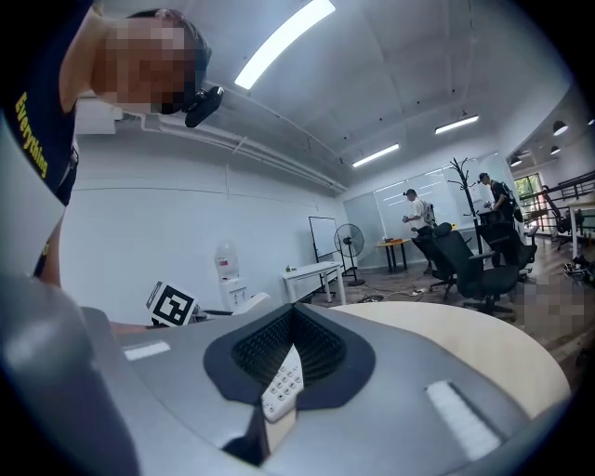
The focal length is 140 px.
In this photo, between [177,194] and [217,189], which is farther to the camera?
[217,189]

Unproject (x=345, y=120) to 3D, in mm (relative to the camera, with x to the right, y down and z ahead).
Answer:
(1143, -2725, 2670)

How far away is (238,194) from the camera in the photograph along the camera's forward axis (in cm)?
218.7

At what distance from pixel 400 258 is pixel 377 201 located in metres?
1.854

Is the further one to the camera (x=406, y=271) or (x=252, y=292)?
(x=406, y=271)

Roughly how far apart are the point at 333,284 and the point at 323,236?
1.236 m

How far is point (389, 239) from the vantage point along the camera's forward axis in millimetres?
3506

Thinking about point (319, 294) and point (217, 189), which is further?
point (319, 294)

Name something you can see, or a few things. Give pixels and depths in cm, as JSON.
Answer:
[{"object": "fan", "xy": [351, 244], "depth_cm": 314.8}]

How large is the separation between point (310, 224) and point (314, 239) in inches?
12.84

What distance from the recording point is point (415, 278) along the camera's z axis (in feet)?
7.359

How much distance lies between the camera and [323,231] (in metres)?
3.246

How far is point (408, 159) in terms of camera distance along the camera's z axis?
3193mm

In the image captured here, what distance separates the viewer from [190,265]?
1489 mm

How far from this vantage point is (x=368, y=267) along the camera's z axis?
166.85 inches

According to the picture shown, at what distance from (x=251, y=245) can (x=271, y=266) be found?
0.511 meters

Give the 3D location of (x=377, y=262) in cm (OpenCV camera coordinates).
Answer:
(255.3, 84.7, 403.6)

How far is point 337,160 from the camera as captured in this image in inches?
159.78
